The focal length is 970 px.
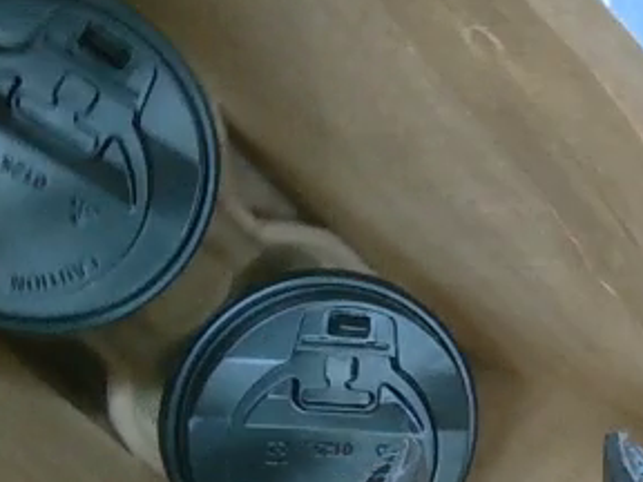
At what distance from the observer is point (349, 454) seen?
27.9cm

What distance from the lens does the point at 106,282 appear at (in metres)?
0.274

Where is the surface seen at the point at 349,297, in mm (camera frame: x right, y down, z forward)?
(9, 17, 282)

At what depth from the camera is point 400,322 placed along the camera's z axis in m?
0.283

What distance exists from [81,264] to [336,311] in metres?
0.068

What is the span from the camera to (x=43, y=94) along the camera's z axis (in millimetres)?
268

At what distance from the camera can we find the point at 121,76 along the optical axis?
27.1 cm

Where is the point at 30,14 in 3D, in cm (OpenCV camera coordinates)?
(-6.9, -5.5, 26.6)

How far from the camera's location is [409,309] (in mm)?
284

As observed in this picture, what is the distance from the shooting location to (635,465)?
12.4 centimetres

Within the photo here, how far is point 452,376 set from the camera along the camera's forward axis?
0.929 feet

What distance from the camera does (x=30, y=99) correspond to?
0.268 metres

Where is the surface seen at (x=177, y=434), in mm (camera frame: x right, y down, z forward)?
(-39, 54, 277)
